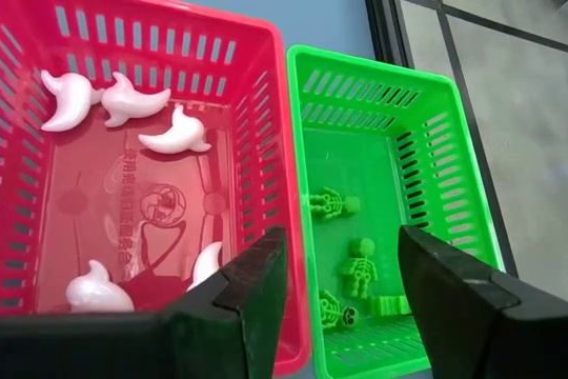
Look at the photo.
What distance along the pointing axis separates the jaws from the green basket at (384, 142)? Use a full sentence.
The green basket at (384, 142) lies ahead of the gripper tips, along the gripper axis, by 13.9 centimetres.
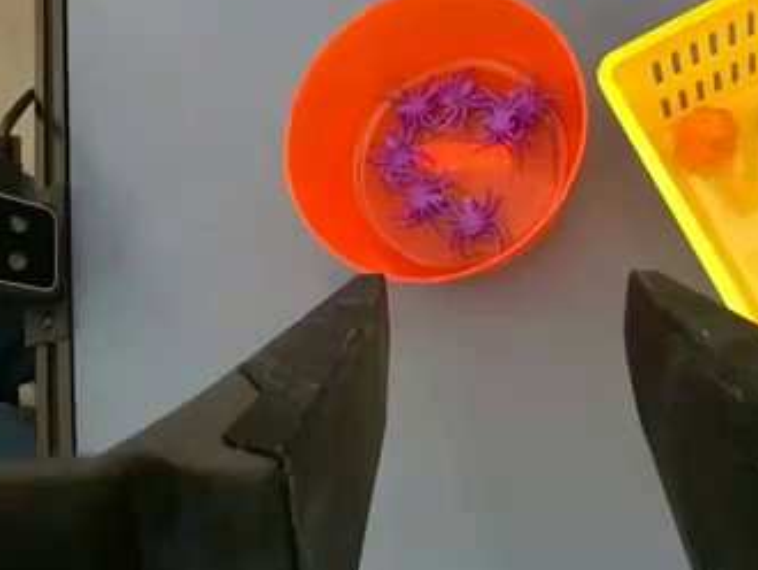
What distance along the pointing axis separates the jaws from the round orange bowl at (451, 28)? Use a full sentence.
The round orange bowl at (451, 28) lies ahead of the gripper tips, along the gripper axis, by 21.9 centimetres.
